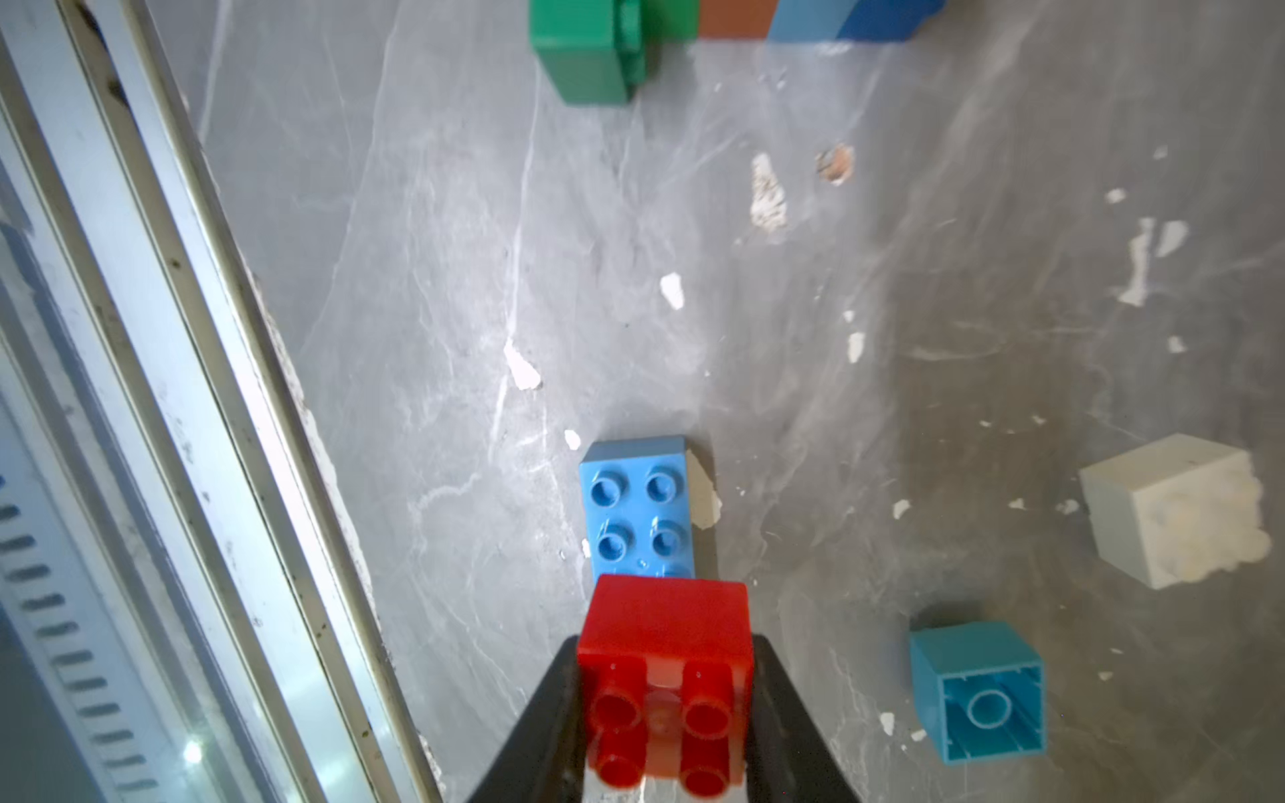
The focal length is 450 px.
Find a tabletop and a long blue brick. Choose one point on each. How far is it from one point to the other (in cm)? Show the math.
Tabletop: pixel (417, 278), depth ≈ 14.5 cm
Long blue brick: pixel (638, 507), depth ≈ 13.8 cm
Difference in the image plane ≈ 9.8 cm
Depth difference = 14.5 - 13.8 = 0.7 cm
Straight-line distance = √(difference in the image plane² + depth difference²) = √(9.8² + 0.7²) = 9.8 cm
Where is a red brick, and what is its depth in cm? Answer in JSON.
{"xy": [664, 626], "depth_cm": 8.4}
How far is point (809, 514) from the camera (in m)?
0.156
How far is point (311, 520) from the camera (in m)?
0.159
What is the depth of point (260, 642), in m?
0.168
